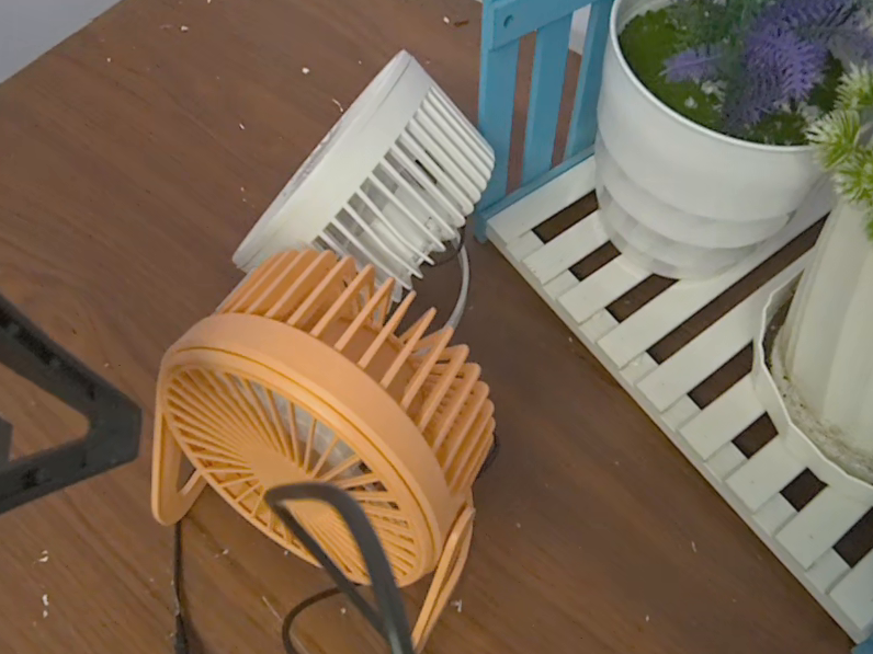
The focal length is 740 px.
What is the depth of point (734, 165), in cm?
31.9
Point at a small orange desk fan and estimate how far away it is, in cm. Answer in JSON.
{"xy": [310, 381], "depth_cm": 23.8}
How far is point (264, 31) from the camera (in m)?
0.552
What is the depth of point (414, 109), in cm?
31.5
